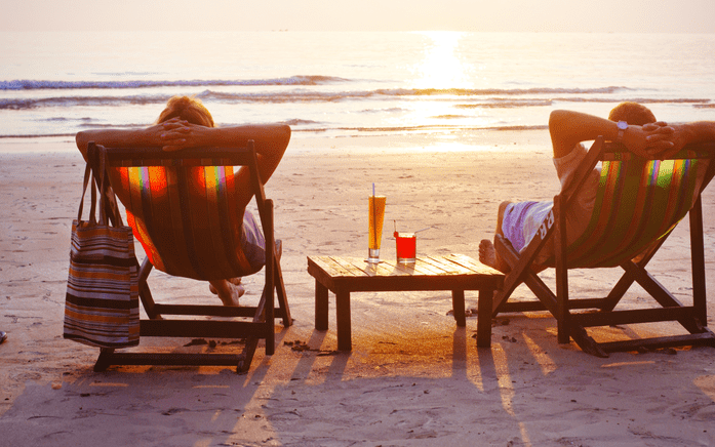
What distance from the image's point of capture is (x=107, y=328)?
11.3ft

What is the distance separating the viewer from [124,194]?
373 cm

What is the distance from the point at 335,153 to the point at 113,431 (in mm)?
10483

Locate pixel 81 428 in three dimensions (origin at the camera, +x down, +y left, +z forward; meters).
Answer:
(0.75, 1.01, 3.10)

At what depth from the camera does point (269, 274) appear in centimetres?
394

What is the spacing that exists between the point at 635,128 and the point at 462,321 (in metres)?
1.39

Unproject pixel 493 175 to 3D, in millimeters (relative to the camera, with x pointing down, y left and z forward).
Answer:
(-607, -1737, 10551)

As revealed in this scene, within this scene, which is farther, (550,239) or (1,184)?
(1,184)

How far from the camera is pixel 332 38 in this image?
257 ft

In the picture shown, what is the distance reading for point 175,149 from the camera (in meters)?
3.58

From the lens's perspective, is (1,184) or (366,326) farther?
(1,184)

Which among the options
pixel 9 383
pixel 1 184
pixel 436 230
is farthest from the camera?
pixel 1 184

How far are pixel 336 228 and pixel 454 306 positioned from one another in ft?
9.38

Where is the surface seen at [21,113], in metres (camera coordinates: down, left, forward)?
(-2.81, 8.54, 21.43)

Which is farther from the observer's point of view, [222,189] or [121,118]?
[121,118]

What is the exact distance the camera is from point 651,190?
379 cm

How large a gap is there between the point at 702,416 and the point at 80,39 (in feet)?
212

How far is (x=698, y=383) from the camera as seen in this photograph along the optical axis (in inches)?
138

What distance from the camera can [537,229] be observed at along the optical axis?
4.10 m

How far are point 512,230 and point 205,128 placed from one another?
1.73 m

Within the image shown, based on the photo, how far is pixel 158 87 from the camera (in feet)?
94.1

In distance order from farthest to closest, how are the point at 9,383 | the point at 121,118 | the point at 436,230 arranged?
the point at 121,118 → the point at 436,230 → the point at 9,383

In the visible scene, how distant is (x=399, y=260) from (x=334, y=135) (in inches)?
507
